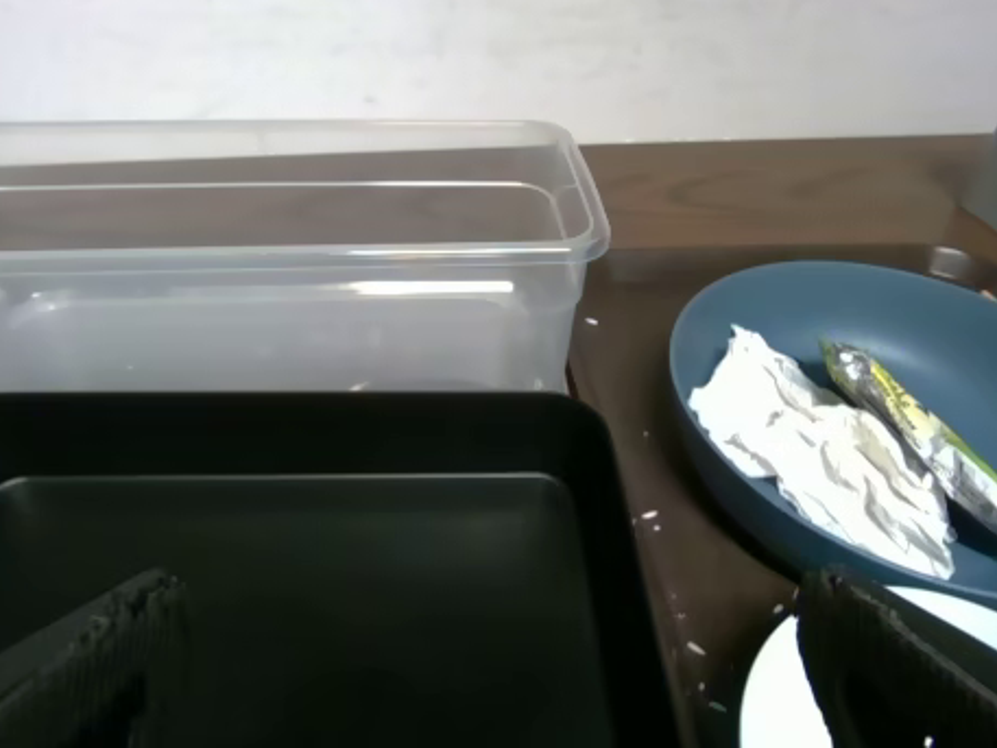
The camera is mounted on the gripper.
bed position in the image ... Can't see any bed
